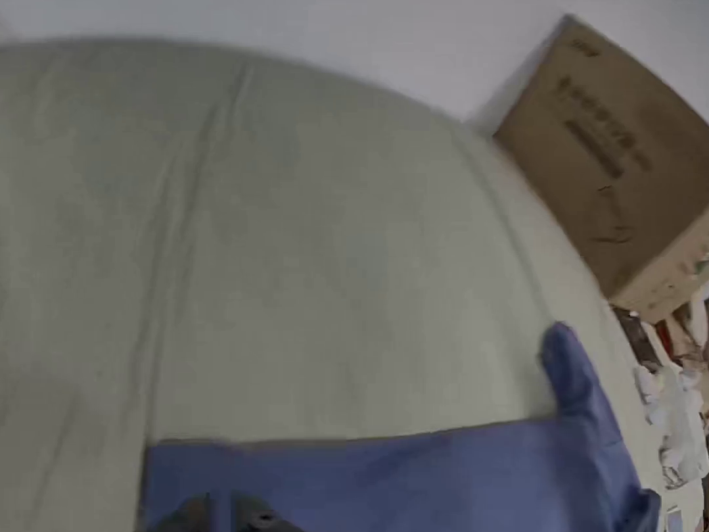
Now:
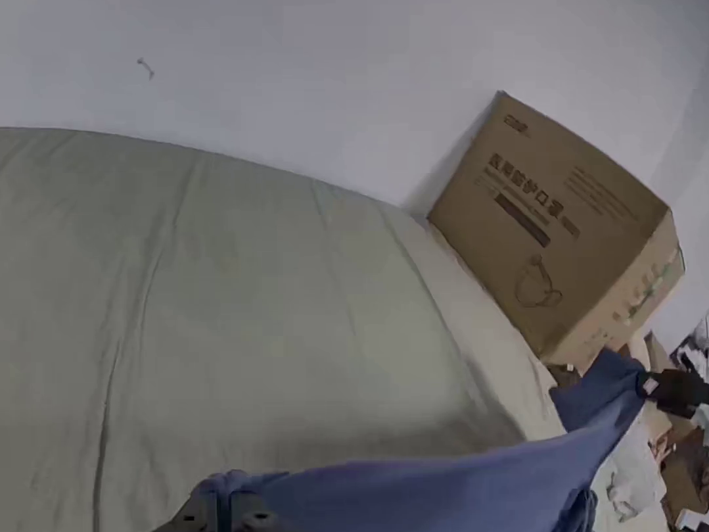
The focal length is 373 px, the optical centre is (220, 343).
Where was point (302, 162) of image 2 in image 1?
[362, 68]
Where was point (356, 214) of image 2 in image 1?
[422, 124]
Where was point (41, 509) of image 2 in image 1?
[82, 432]
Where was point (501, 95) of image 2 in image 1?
[569, 18]
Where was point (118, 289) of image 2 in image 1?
[169, 186]
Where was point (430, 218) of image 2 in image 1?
[498, 137]
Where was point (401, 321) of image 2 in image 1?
[476, 237]
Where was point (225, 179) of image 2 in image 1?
[280, 81]
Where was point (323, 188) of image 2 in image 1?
[385, 96]
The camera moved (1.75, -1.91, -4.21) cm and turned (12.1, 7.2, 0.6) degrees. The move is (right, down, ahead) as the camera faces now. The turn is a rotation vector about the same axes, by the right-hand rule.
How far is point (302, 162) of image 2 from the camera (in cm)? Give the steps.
Same point in image 1: (362, 68)
Lens distortion: too large to triangulate
Depth ≈ 87.2 cm
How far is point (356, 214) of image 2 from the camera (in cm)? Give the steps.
Same point in image 1: (422, 124)
Lens distortion: too large to triangulate
Depth ≈ 80.3 cm
